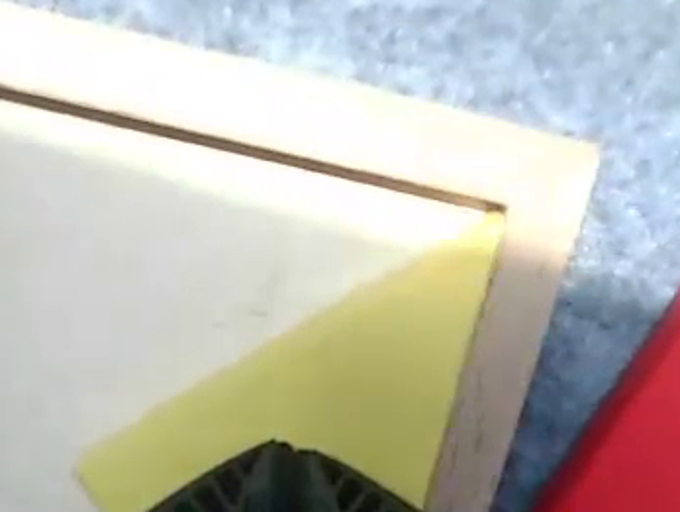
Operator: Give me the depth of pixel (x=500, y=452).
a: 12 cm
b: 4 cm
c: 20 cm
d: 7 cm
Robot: a
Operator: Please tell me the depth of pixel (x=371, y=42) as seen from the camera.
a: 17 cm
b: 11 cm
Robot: b
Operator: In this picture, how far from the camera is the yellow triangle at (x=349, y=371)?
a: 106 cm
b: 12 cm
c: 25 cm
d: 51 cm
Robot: b
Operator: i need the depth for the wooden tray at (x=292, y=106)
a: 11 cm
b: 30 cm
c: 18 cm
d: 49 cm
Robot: a
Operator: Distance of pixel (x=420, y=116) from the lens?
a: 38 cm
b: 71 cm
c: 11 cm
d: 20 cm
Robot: c
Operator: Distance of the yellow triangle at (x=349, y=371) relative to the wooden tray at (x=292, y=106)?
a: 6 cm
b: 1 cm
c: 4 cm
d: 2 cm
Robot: c
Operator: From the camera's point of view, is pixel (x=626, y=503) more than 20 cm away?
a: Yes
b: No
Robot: b
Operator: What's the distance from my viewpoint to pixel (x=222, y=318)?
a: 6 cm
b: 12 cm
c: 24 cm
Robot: b
